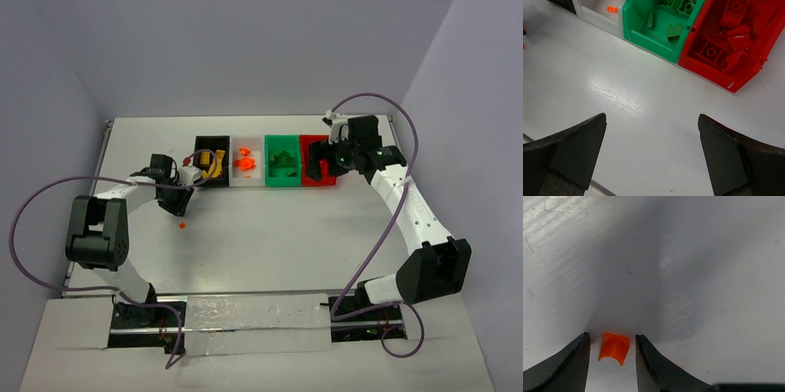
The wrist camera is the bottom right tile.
**Question:** What distance is the orange lego seen at column 614, row 347 from the robot's fingertips?
**Answer:** Approximately 0.6 cm.

